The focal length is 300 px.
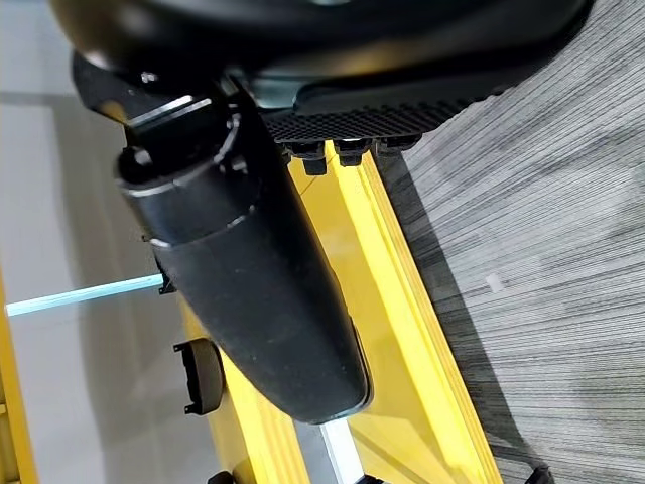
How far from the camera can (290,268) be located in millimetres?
61

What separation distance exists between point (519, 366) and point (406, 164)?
0.553 meters

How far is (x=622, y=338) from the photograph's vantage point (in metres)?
0.525

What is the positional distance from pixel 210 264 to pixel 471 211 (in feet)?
2.462

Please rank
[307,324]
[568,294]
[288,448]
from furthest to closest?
1. [568,294]
2. [288,448]
3. [307,324]

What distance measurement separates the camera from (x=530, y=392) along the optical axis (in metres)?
0.662

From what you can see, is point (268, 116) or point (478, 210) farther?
point (478, 210)

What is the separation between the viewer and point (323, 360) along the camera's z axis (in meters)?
0.072

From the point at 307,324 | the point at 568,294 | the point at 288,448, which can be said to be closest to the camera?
the point at 307,324

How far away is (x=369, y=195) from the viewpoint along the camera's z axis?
69.2 centimetres

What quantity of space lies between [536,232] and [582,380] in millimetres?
300

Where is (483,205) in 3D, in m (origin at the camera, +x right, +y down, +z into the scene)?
(0.365, -0.095, 0.681)

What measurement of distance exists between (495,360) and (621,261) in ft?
1.086

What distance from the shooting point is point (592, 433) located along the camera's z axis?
580mm

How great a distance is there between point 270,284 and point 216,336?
20mm

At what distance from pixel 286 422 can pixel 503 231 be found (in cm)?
57.3

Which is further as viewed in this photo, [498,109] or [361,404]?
[498,109]

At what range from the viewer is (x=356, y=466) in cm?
94.3

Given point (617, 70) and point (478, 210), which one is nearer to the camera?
point (617, 70)

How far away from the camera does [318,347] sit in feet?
0.230

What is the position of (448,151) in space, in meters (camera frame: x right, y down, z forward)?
(0.306, -0.228, 0.725)

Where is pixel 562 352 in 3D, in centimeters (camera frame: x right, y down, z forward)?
(48.5, 21.0, 60.2)

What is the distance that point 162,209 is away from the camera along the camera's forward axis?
5.1cm
